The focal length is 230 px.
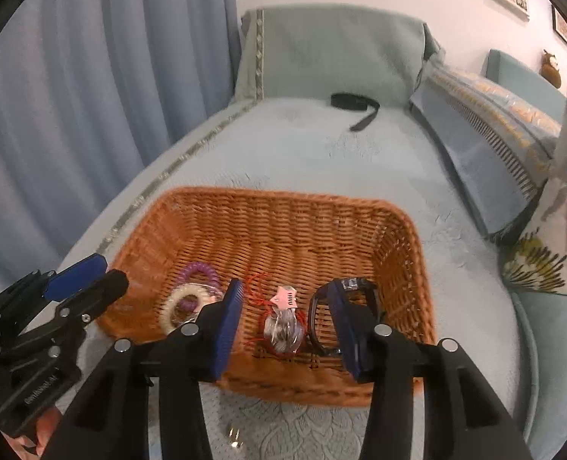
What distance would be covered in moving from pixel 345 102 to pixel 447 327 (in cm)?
77.1

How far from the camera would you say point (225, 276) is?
236 mm

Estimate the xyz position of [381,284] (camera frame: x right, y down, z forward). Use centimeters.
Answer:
(9.8, 5.5, 21.4)

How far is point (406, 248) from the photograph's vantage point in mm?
193

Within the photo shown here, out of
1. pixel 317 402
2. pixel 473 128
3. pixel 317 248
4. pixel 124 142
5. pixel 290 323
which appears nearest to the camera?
pixel 317 402

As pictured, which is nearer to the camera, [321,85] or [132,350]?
[132,350]

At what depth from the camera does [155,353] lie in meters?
0.07

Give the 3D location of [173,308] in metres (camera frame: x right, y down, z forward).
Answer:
(-0.103, 0.074, 0.193)

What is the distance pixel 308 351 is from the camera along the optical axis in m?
0.18

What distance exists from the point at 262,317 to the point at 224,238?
117mm

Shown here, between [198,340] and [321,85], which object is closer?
[198,340]

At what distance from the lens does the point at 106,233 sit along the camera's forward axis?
327 millimetres

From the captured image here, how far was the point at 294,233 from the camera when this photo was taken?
0.836 feet

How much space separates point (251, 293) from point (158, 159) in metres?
0.48

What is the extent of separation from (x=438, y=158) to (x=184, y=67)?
2.608ft

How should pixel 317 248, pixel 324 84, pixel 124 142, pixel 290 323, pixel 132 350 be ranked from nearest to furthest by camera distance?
1. pixel 132 350
2. pixel 290 323
3. pixel 317 248
4. pixel 124 142
5. pixel 324 84

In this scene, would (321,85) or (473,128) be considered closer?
(473,128)

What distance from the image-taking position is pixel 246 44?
0.76 meters

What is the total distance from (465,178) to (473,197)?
53mm

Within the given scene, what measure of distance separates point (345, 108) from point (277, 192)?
0.64 meters

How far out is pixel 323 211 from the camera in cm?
24.0

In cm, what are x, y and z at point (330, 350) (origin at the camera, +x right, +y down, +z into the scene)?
(3.7, 9.5, 16.4)

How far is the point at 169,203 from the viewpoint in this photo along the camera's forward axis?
258mm
